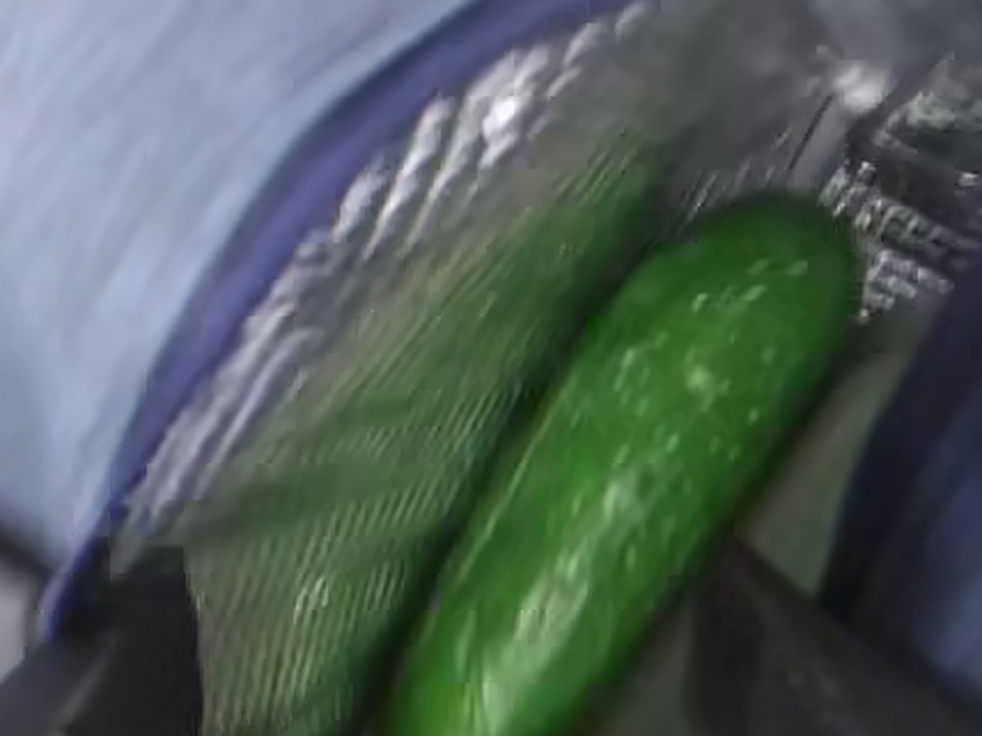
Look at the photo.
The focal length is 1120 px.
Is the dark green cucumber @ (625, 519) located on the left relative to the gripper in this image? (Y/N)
N
